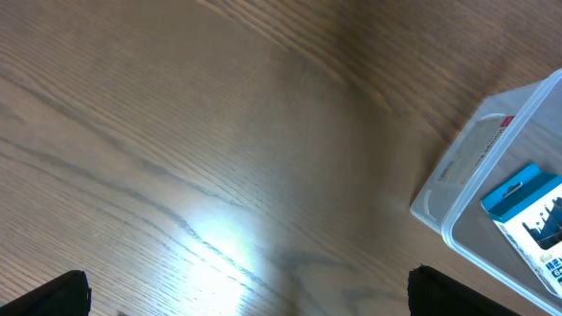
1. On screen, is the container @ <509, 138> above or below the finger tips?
In the 2D image, the container @ <509, 138> is above the finger tips.
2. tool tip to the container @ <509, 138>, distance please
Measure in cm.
It measures 28.0 cm.
